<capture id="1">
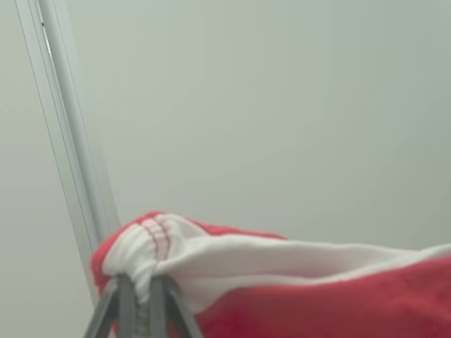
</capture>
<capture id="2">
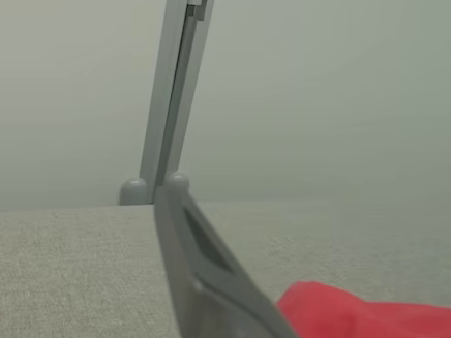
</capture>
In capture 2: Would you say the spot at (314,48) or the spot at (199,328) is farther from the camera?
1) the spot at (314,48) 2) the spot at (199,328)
1
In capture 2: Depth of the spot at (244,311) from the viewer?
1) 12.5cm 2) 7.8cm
2
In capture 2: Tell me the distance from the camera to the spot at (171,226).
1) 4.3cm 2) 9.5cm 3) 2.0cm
2
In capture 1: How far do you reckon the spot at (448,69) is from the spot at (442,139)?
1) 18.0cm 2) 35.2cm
1
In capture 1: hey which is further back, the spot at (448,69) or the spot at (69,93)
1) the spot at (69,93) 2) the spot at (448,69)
2
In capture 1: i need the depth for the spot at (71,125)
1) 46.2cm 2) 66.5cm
2
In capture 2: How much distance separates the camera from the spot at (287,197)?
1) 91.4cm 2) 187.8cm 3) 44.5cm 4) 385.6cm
1
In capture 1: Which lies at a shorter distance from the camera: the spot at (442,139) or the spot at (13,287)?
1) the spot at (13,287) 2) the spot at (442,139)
1
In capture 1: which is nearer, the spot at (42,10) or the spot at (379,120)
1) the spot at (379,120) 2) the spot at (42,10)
2
